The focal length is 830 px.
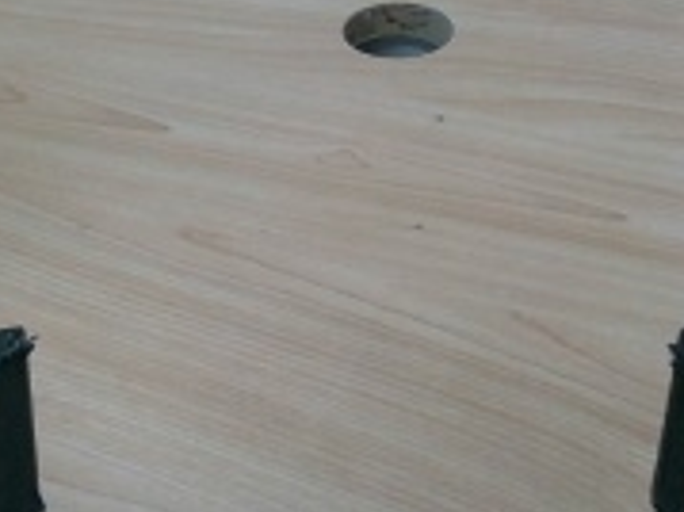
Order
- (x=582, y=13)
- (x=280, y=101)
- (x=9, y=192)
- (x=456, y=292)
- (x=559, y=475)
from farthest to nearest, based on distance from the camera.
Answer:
(x=582, y=13) > (x=280, y=101) > (x=9, y=192) > (x=456, y=292) > (x=559, y=475)

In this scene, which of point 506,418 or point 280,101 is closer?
point 506,418

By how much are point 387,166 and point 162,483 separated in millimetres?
149

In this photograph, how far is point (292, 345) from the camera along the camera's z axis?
250 millimetres

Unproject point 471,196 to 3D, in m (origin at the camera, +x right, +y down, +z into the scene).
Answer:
(0.045, -0.020, 0.300)

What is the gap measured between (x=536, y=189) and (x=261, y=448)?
142 mm

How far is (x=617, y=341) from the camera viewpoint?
0.822 ft

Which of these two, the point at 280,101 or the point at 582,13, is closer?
the point at 280,101

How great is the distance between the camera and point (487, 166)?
31.2 cm

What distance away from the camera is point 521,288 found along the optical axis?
10.49 inches

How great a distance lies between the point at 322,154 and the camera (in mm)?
318

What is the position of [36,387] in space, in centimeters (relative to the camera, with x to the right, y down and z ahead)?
(-9.1, 3.9, 23.9)

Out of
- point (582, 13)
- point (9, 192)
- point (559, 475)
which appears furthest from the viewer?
point (582, 13)

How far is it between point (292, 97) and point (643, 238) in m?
0.148

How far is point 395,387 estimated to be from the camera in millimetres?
238

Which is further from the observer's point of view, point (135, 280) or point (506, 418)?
point (135, 280)

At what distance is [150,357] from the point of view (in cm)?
24.7

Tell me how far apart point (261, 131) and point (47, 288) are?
108mm

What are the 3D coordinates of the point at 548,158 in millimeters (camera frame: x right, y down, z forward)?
(75, -35, 315)

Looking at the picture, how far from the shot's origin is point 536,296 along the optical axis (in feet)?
0.868

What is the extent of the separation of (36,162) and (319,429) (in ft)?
0.551

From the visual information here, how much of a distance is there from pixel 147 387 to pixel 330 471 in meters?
0.061

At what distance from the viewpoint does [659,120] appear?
33.1 centimetres
